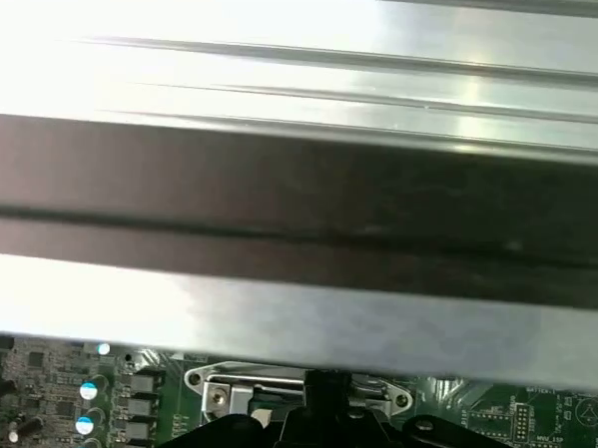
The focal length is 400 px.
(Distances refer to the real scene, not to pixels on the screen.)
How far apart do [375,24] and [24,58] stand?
19.3 centimetres

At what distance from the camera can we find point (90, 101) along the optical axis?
217 mm

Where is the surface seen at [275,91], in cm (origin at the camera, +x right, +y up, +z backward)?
(-1.3, 7.1, -21.3)

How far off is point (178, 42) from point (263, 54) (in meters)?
0.046

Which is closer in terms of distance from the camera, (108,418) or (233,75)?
(108,418)

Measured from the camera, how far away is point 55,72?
8.56 inches

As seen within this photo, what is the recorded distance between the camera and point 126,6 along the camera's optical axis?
8.42 inches

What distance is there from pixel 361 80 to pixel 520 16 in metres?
0.091

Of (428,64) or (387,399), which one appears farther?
(428,64)

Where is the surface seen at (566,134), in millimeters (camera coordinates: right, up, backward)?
(141, 48, -207)

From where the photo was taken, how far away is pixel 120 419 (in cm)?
17.9

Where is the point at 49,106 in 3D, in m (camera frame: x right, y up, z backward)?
(-0.138, 0.065, -0.218)

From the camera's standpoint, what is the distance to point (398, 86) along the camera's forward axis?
212 mm

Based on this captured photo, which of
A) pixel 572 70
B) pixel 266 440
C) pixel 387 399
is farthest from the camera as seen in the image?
pixel 572 70

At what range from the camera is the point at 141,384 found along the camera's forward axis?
0.174 metres

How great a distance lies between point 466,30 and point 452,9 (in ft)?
0.045

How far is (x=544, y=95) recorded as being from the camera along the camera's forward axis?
209 mm

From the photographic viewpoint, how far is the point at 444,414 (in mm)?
178

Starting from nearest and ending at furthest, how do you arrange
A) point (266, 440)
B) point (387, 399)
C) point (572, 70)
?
point (266, 440) < point (387, 399) < point (572, 70)

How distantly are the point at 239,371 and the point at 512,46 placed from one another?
0.706 feet

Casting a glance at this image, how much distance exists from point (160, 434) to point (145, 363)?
33 mm

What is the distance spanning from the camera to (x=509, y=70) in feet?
0.682
